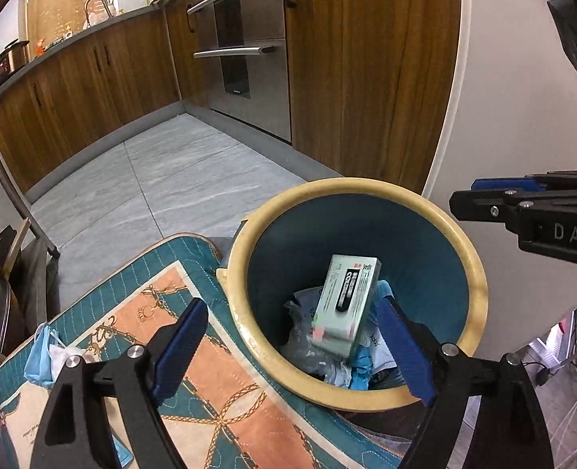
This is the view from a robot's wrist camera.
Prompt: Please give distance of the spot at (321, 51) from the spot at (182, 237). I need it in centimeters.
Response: I'd say 45.6 centimeters.

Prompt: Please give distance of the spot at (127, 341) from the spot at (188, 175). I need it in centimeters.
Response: I'd say 72.8 centimeters.

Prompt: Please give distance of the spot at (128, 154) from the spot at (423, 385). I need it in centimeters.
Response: I'd say 138.1 centimeters.

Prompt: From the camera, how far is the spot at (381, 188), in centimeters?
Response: The camera is 29.0 centimeters from the spot at (381, 188).

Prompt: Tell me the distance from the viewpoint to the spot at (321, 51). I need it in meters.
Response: 0.412 meters from the camera.

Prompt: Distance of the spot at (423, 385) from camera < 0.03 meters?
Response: no

